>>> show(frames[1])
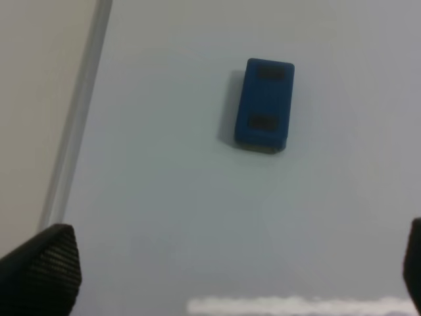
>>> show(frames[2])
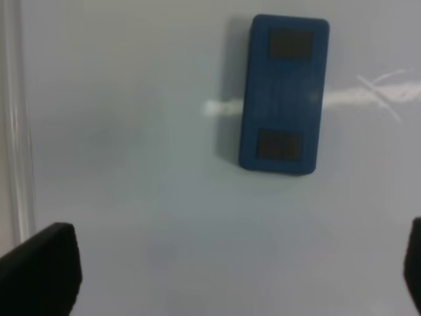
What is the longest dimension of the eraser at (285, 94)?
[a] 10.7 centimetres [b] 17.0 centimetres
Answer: a
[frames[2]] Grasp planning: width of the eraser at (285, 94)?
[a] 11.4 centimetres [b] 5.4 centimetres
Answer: b
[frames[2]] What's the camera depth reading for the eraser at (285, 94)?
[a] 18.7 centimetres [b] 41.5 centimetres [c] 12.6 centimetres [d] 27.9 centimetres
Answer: d
